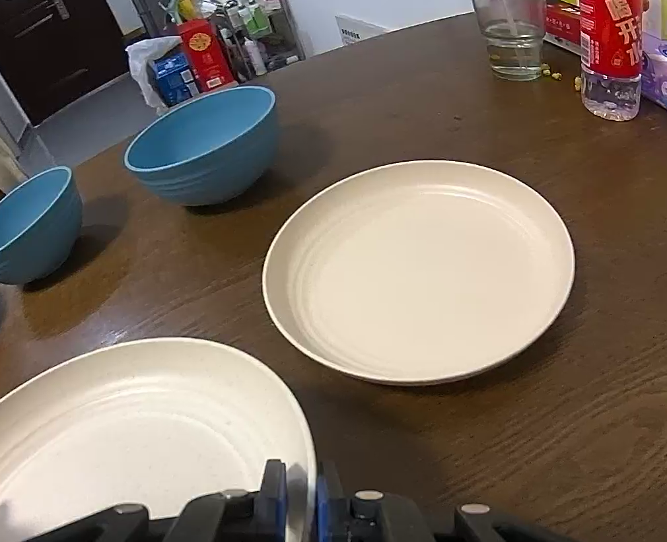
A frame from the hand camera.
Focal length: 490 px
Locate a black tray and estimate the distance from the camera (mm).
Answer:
can't see any black tray
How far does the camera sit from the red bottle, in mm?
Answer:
338
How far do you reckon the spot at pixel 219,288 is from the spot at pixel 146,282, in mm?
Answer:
77
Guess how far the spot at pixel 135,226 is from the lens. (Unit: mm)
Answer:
460
